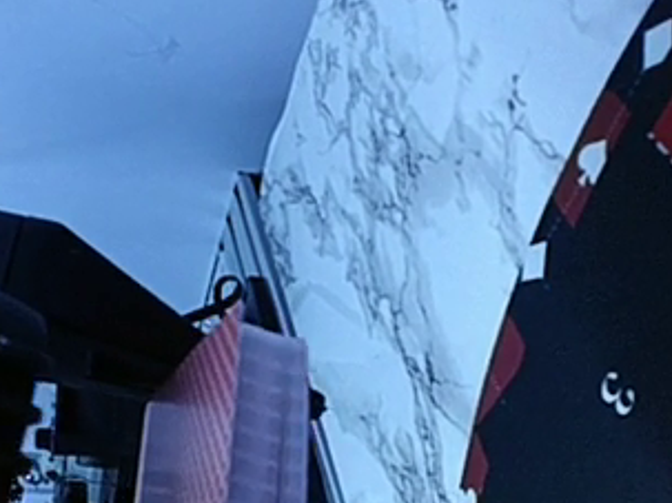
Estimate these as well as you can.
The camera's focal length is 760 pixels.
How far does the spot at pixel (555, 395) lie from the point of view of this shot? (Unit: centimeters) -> Approx. 23.4 centimeters
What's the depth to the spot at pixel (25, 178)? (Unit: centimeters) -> Approx. 61.6 centimeters
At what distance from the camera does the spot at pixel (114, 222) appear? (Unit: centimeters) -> Approx. 67.1 centimeters
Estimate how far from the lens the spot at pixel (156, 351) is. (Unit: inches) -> Approx. 6.2 inches
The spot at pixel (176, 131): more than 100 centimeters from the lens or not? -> No
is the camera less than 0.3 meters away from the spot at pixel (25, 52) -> No
